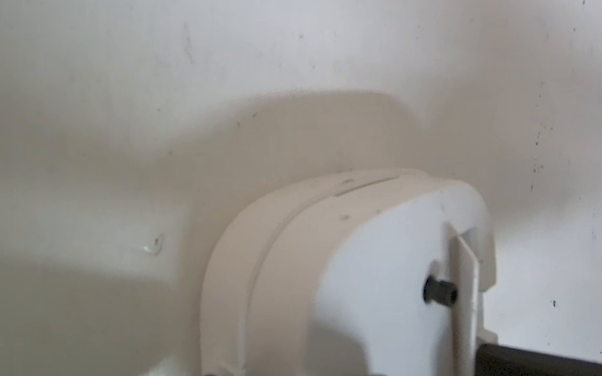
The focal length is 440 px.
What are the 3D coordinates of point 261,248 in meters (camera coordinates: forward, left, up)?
(0.102, 0.009, -0.012)

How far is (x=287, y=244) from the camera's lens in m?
0.099

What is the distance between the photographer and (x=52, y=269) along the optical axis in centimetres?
8.8

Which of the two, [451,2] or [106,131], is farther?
[451,2]

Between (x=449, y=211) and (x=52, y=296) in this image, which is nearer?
(x=52, y=296)

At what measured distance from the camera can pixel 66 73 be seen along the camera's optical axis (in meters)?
0.084

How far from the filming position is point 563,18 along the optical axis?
0.286m

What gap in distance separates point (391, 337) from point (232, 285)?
39 millimetres

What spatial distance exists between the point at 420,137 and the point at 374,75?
3.6 centimetres

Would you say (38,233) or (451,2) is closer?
(38,233)

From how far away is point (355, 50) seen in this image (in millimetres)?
141

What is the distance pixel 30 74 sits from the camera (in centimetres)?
8.0

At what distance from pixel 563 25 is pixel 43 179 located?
31.7cm

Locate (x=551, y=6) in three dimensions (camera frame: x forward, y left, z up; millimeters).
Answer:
(270, -156, 107)

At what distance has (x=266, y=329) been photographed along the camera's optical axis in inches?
3.63

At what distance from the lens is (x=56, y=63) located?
0.083m

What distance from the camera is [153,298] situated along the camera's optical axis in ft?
0.342

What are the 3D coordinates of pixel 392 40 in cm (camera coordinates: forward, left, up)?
(15.4, -3.3, 5.0)

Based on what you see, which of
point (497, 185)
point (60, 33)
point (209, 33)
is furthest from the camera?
point (497, 185)

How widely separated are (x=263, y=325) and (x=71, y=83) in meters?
0.060

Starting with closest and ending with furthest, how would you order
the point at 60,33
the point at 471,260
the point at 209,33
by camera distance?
1. the point at 60,33
2. the point at 209,33
3. the point at 471,260

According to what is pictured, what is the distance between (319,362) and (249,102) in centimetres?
6.1

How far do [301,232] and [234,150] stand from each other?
0.029 m
